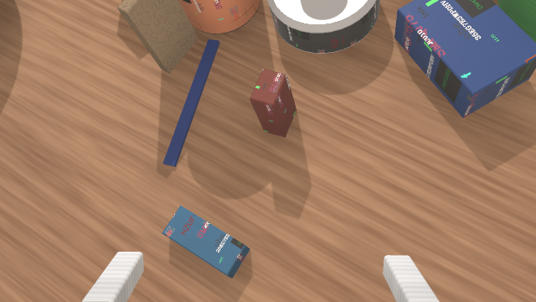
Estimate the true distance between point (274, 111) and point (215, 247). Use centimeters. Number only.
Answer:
9.6
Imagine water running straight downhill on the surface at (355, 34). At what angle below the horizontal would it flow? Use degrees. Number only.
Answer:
90
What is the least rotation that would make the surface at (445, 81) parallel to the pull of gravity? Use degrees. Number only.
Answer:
0
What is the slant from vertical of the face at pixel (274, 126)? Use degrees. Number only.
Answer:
0
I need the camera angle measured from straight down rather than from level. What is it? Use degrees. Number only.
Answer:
25
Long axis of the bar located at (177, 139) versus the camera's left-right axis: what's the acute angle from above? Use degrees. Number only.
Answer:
74
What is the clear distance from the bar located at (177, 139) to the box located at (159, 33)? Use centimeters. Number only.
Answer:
1.0
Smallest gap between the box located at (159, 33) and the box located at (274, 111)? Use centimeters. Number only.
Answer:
9.2
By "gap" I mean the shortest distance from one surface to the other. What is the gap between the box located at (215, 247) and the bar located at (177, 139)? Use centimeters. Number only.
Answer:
3.6
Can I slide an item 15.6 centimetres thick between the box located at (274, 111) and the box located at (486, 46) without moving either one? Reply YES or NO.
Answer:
NO
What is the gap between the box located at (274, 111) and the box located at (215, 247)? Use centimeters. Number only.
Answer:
7.8
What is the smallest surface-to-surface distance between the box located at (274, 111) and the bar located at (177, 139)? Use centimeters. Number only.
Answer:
5.9
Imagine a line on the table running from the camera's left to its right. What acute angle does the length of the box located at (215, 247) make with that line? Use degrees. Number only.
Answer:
32
